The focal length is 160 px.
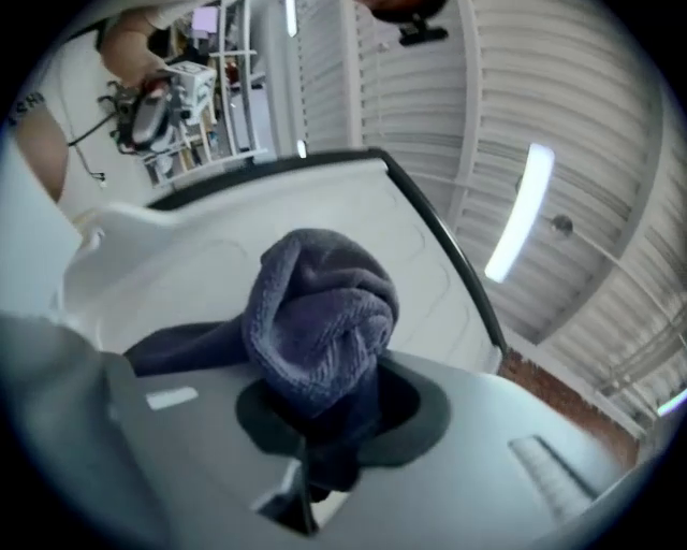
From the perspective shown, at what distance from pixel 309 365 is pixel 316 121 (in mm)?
3619

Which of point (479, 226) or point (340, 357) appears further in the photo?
point (479, 226)

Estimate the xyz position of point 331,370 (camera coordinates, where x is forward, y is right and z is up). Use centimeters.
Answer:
(6.5, -0.6, -4.5)

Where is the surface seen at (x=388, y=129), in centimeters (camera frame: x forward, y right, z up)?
(161.7, 53.4, 175.1)

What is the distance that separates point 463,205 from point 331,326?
193.7cm

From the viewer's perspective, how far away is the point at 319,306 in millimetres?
73

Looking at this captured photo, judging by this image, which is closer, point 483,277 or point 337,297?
point 337,297

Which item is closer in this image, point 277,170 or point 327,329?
point 327,329

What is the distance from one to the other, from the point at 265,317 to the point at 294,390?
33 mm

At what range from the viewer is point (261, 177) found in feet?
0.42

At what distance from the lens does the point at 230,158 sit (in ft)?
7.01

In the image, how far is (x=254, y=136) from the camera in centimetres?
217.6

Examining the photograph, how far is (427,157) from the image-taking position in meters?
1.47

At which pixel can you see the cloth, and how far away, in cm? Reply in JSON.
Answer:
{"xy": [319, 321], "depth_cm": 6.9}

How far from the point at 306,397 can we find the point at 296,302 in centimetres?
4.3

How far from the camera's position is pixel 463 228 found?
156.9 centimetres

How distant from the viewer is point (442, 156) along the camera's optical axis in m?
1.34

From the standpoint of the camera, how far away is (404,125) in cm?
144.8
